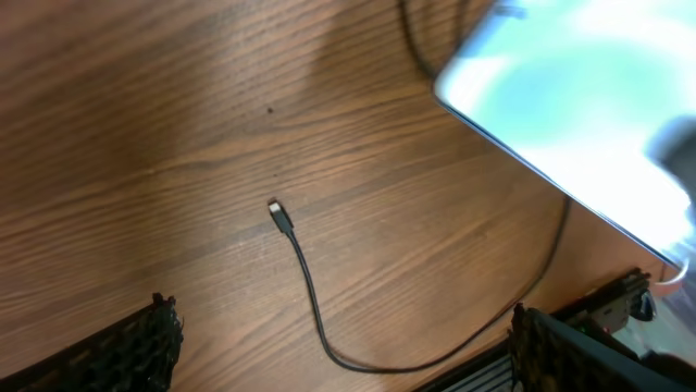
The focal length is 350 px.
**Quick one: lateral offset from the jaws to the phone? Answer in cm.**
Right 7.9 centimeters.

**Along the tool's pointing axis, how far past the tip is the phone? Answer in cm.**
6.0 centimeters.

